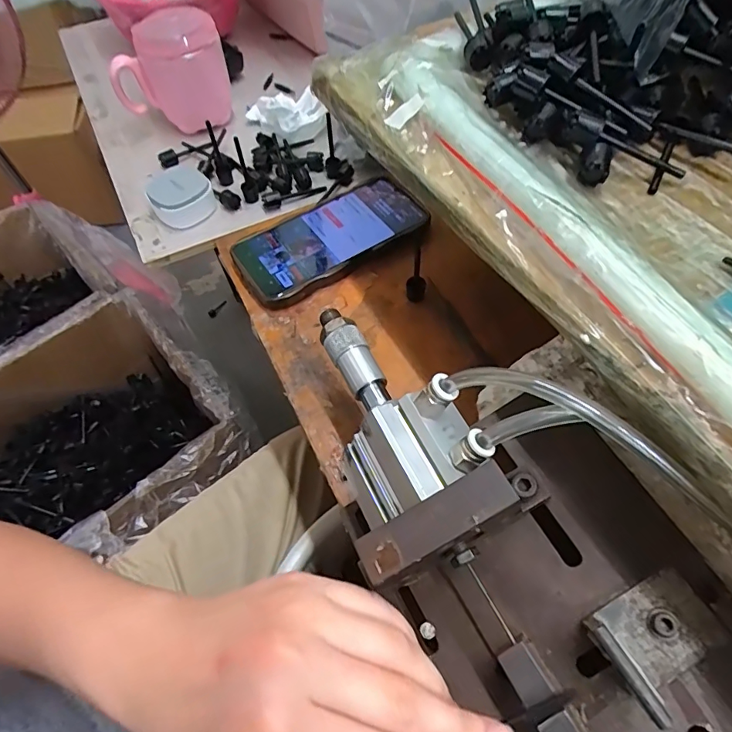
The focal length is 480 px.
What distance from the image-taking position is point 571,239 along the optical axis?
21.0cm

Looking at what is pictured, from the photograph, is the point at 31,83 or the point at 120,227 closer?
the point at 31,83

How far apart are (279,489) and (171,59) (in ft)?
1.372

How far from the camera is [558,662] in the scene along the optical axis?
0.225m

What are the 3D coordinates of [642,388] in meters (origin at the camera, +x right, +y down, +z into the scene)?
(0.108, 0.009, 0.186)

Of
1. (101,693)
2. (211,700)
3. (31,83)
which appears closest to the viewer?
(211,700)

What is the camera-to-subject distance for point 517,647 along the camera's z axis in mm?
206

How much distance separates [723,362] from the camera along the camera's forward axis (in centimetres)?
17.1

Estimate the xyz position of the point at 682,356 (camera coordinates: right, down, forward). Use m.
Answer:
(0.118, -0.004, 0.178)

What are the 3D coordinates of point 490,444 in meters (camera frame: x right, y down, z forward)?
(0.056, 0.035, 0.212)

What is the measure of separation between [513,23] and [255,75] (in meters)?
0.363

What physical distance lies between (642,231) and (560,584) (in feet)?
0.582

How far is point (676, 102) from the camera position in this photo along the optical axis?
0.845 feet

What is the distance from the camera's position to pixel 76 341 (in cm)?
74.3

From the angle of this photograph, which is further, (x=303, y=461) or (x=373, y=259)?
(x=303, y=461)

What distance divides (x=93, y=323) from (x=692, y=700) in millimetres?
809

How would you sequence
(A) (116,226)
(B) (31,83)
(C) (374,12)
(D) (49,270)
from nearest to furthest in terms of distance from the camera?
(C) (374,12) → (D) (49,270) → (B) (31,83) → (A) (116,226)

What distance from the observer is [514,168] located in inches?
9.27

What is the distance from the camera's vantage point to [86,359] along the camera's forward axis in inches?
30.20

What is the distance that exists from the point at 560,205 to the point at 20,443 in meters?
0.866

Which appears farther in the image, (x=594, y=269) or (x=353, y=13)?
(x=353, y=13)

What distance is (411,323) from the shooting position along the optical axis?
377 millimetres

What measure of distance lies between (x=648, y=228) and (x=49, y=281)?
1047 mm
